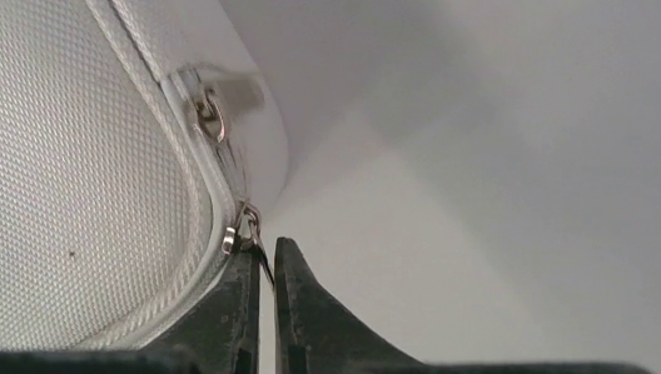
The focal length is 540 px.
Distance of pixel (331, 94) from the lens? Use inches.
8.2 inches.

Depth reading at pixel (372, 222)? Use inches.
8.5 inches.

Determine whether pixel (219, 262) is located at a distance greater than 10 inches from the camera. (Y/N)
N.

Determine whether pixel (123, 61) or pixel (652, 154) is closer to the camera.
Pixel (123, 61).

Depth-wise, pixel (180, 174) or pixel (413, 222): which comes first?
Pixel (180, 174).

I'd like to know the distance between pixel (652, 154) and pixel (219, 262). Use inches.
6.6 inches.

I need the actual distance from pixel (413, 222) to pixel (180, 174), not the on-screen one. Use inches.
4.6 inches.

